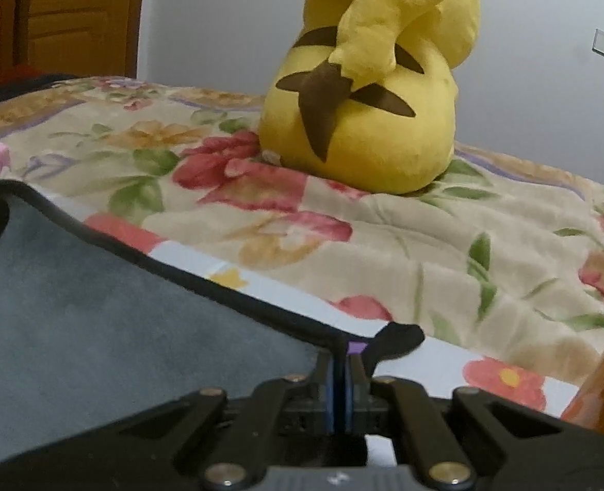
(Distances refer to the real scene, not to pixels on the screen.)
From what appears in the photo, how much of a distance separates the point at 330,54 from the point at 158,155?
0.799ft

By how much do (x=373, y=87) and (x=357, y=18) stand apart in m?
0.077

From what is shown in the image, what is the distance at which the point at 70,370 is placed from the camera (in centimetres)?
14.4

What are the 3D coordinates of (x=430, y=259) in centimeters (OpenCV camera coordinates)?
(11.1, 1.2, 31.9)

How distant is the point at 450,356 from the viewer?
197 millimetres

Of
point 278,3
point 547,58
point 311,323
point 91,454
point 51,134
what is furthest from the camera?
point 278,3

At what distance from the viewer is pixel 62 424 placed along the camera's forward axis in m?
0.119

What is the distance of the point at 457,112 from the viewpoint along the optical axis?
1.267m

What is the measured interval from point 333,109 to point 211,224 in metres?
0.164

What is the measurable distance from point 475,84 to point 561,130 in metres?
0.365

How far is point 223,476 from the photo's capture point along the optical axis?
2.09 inches

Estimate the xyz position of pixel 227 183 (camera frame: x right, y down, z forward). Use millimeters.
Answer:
(-79, -65, 396)

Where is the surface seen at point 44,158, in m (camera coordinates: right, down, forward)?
(-0.359, -0.125, 0.433)

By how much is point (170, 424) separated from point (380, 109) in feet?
1.201

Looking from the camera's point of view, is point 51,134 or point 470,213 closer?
point 470,213

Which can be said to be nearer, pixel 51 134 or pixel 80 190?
pixel 80 190

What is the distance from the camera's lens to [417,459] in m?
0.056

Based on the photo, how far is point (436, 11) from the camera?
1.146 feet

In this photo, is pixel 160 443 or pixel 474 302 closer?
pixel 160 443

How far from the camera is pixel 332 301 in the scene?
260 millimetres

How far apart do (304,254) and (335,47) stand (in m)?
0.237

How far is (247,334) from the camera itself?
18.3 centimetres

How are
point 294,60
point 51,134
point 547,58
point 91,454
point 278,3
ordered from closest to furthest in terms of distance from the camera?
point 91,454, point 294,60, point 51,134, point 547,58, point 278,3
